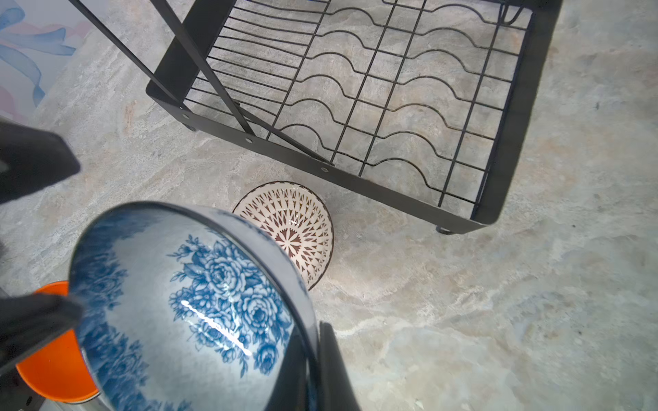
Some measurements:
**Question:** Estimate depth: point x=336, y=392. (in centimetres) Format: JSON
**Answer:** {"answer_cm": 6.1}

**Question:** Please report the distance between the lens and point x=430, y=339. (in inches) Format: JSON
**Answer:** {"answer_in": 9.5}

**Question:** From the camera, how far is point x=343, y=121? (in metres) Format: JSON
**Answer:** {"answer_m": 0.300}

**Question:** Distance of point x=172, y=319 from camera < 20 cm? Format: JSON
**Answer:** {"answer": true}

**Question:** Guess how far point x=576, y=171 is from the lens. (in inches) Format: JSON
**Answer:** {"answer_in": 9.9}

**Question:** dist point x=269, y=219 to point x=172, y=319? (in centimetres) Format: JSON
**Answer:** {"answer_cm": 15.6}

